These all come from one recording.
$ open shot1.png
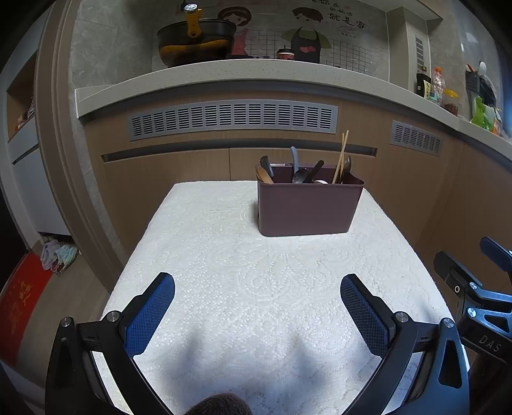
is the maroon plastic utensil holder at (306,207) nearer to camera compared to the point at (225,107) Yes
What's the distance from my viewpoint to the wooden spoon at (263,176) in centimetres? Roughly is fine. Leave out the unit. 30
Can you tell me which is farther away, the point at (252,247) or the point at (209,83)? point at (209,83)
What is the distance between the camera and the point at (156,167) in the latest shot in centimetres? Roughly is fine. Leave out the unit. 52
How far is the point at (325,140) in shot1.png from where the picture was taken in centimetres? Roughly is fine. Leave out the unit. 48
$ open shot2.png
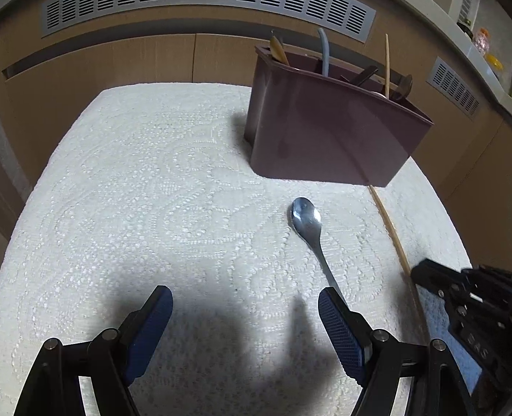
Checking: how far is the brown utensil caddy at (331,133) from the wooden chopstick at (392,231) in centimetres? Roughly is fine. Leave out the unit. 12
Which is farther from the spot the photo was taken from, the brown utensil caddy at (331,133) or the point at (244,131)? point at (244,131)
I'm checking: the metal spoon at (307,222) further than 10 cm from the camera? Yes
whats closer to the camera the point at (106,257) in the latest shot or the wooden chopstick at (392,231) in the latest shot point at (106,257) in the latest shot
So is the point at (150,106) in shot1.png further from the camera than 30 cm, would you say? Yes
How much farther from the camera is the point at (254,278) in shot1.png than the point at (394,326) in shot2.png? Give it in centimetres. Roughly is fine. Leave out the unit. 14
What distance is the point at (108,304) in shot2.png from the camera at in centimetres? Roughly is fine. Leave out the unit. 11
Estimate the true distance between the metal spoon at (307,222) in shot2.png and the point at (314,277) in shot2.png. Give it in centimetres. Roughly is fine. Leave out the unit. 4
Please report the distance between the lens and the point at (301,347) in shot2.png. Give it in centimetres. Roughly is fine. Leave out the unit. 12
